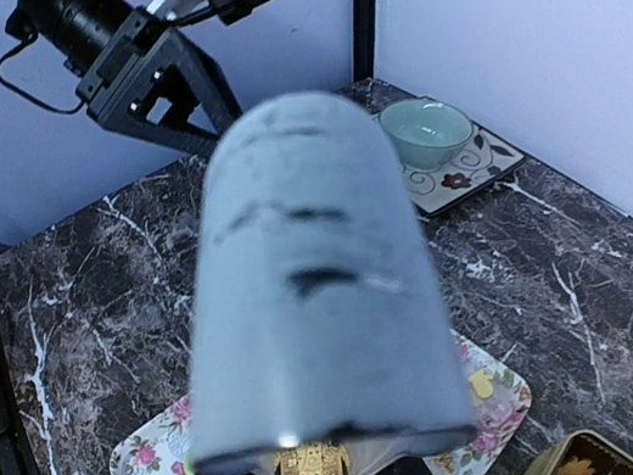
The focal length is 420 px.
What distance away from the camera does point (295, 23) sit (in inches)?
24.69

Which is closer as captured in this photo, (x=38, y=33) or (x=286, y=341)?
(x=286, y=341)

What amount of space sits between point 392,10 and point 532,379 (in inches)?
24.49

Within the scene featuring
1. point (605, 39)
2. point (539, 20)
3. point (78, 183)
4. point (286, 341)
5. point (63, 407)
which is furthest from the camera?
point (78, 183)

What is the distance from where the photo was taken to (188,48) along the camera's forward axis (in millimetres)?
197

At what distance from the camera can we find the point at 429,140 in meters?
0.513

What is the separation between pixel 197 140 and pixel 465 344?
0.900 feet

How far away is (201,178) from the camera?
1.766 ft

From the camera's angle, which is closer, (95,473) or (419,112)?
(95,473)

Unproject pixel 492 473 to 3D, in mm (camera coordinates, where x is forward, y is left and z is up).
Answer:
(271, -137, -185)

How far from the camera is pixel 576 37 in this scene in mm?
431

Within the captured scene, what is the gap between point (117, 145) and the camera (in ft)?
1.765

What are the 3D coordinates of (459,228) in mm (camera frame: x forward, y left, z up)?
(459, -164, 10)

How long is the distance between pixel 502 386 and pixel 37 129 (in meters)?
0.598

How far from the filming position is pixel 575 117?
493mm

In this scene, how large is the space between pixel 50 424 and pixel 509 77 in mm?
715

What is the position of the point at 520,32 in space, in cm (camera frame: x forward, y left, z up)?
(49.4, -29.2, 28.8)

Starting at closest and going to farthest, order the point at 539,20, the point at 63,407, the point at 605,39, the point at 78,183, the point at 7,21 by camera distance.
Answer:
1. the point at 7,21
2. the point at 63,407
3. the point at 605,39
4. the point at 539,20
5. the point at 78,183

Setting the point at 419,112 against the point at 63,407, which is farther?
the point at 419,112

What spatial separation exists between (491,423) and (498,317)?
113 mm

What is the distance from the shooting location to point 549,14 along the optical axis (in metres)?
0.443

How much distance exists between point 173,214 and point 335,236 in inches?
17.59

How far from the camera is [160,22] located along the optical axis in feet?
0.669
